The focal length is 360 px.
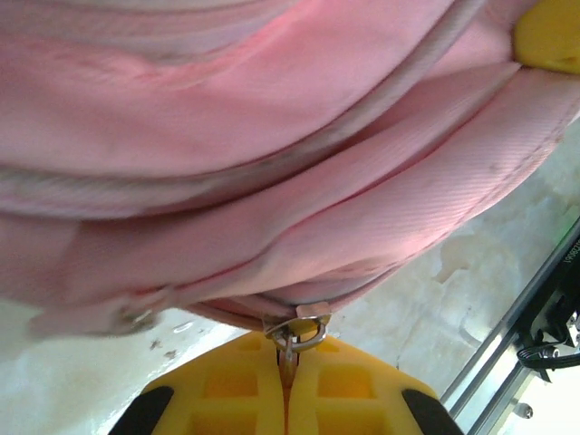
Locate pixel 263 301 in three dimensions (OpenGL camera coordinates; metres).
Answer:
(-0.005, -0.018, -0.078)

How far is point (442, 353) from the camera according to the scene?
0.242 metres

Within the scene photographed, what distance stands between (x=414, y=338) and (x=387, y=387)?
0.183 meters

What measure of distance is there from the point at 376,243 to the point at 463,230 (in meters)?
0.199

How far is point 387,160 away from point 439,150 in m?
0.013

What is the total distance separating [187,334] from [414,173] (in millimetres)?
127

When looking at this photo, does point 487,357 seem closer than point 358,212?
No

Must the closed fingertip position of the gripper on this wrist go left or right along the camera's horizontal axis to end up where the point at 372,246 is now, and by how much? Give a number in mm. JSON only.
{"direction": "right", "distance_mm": 18}

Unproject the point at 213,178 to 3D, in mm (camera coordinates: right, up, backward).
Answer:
(-15, 9, -78)

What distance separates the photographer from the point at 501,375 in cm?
27.5

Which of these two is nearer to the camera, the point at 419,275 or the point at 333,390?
the point at 333,390

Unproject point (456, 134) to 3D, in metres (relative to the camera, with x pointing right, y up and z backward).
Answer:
(0.040, 0.020, -0.083)

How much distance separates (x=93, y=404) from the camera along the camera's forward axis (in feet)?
0.478

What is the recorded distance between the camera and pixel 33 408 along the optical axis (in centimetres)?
13.6

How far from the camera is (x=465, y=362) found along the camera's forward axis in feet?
0.833

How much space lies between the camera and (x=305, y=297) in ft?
0.266

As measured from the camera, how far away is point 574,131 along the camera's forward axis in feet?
1.002

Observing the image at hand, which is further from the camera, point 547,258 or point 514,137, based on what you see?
point 547,258

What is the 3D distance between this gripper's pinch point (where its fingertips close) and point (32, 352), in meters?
0.107

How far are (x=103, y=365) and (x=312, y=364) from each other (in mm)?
114

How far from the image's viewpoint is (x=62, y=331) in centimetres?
13.9

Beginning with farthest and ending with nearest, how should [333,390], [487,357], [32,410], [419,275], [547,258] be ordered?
[547,258], [487,357], [419,275], [32,410], [333,390]

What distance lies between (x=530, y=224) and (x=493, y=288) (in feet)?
0.216

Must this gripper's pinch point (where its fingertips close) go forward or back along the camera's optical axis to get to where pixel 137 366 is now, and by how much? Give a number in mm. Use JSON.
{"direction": "forward", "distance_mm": 59}

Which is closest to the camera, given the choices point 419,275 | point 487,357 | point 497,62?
point 497,62

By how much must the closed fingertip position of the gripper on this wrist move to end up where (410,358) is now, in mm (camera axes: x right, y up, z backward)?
(81, -55, -135)

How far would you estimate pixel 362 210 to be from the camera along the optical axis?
76 millimetres
